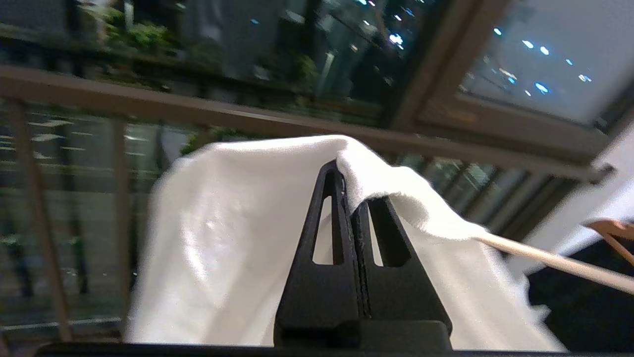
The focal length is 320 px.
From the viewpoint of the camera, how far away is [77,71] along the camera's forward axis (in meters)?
0.494
